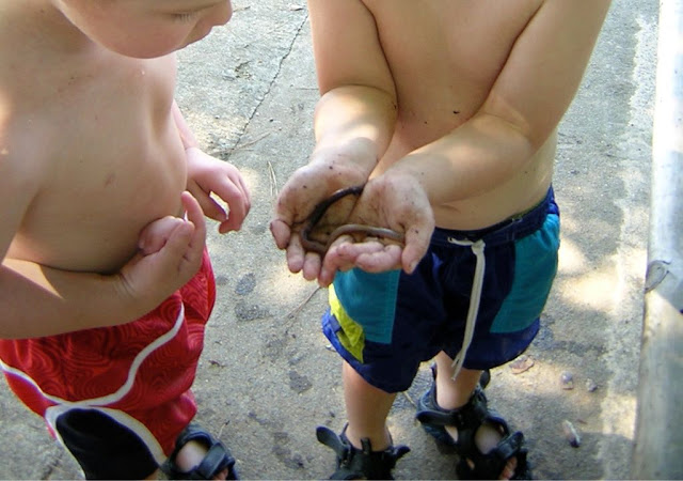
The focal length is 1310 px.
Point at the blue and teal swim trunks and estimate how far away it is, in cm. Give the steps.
Pixel: (448, 301)
Edge pixels: (337, 351), (557, 250)
Apparent span = √((557 - 337)² + (351 - 250)²) = 242 px
Actual span ≈ 25.7 cm
Depth = focal length × actual span / apparent span = 1310 × 25.7 / 242 = 139.1 cm
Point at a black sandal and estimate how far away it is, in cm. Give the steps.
Pixel: (360, 456)
Edge pixels: (318, 439), (393, 467)
Apparent span = √((393 - 318)² + (467 - 439)²) = 80 px
Actual span ≈ 9.4 cm
Depth = focal length × actual span / apparent span = 1310 × 9.4 / 80 = 153.9 cm
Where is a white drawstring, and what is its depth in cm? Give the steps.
Pixel: (472, 300)
Edge pixels: (454, 379), (479, 239)
Apparent span = √((479 - 454)² + (379 - 239)²) = 142 px
Actual span ≈ 14.8 cm
Depth = focal length × actual span / apparent span = 1310 × 14.8 / 142 = 136.5 cm
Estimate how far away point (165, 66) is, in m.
1.287
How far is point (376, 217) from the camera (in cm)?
119.5
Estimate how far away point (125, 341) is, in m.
1.321
